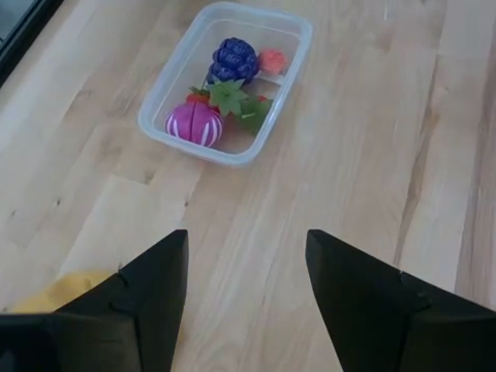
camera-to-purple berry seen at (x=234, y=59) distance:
0.325 m
